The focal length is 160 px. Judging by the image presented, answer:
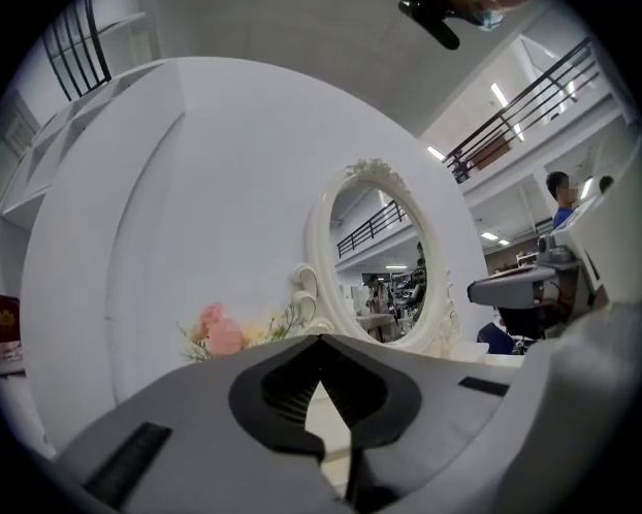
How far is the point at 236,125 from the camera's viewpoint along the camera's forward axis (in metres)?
0.46

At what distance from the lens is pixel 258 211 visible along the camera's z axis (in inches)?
15.94

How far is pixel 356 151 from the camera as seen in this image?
62.3cm

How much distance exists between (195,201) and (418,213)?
0.80 meters

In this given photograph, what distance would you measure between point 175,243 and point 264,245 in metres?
0.24

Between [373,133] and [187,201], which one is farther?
[373,133]

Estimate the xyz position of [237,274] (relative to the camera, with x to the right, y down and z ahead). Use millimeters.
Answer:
(-200, 42, 347)

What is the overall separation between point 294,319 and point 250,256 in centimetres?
21.7

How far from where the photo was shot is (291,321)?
228 millimetres

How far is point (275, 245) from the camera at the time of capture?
15.58 inches

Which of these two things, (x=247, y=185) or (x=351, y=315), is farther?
(x=247, y=185)

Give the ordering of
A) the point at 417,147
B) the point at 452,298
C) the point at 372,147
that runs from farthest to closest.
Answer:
the point at 417,147, the point at 372,147, the point at 452,298

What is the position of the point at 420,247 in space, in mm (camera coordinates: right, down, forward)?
(430, -42, 607)

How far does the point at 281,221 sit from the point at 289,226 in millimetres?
27

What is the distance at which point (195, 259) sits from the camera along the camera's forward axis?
12.57 inches

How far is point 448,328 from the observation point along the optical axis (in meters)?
0.47

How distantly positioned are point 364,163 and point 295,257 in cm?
43.1

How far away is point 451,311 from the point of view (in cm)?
49.7

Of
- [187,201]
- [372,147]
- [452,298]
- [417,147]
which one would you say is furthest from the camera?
[417,147]

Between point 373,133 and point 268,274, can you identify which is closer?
point 268,274

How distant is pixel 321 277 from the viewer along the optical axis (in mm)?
361

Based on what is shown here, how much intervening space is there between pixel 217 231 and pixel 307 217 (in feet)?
0.82

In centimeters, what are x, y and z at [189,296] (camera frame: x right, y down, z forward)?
(-30.7, 9.4, 29.3)
